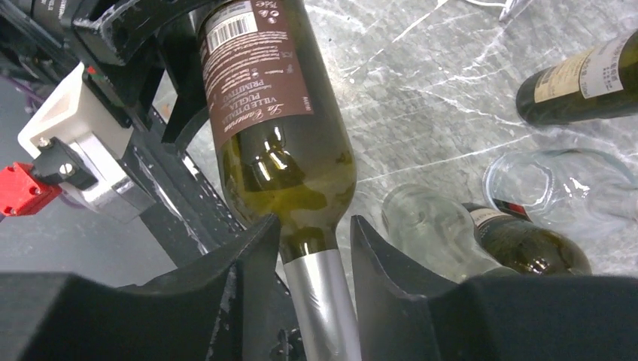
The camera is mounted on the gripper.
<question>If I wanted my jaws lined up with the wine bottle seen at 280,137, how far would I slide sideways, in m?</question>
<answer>0.015 m to the left</answer>
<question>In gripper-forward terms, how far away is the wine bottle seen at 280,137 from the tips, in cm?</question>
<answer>3.2 cm</answer>
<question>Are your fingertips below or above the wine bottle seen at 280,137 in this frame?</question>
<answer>below</answer>
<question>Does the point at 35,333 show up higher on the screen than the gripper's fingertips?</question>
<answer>no</answer>
